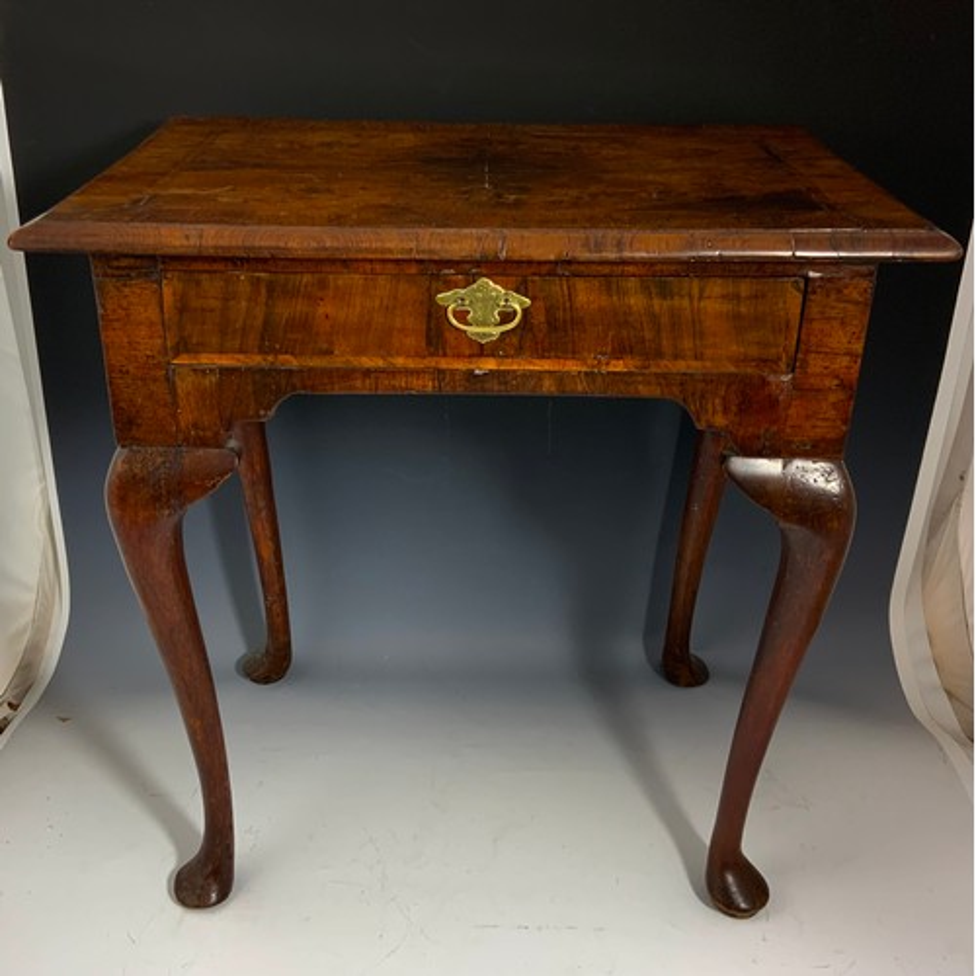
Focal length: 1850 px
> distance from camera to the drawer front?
about 1.55 metres
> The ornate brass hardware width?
about 0.07 metres
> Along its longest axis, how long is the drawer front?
about 0.53 metres
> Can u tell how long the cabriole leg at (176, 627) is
about 0.41 metres
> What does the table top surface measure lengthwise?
about 0.82 metres
